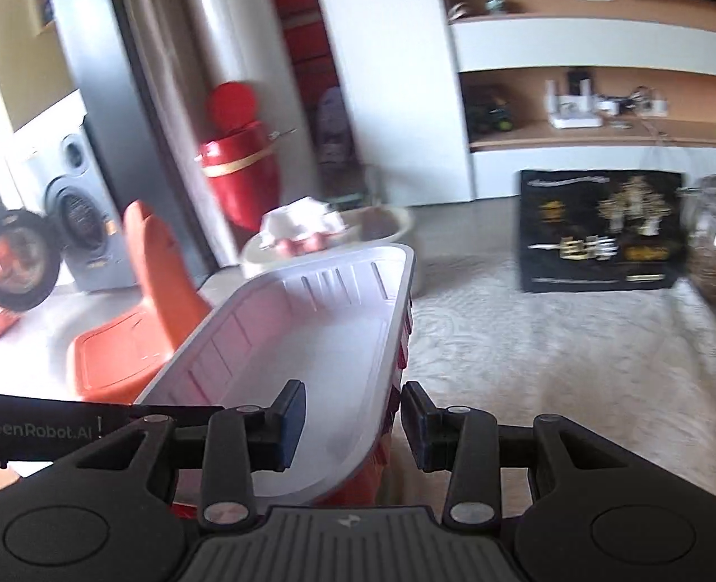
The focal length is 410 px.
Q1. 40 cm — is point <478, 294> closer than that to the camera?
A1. No

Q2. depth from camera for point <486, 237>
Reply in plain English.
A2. Close to 147 cm.

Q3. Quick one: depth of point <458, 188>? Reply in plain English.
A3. Approximately 168 cm.

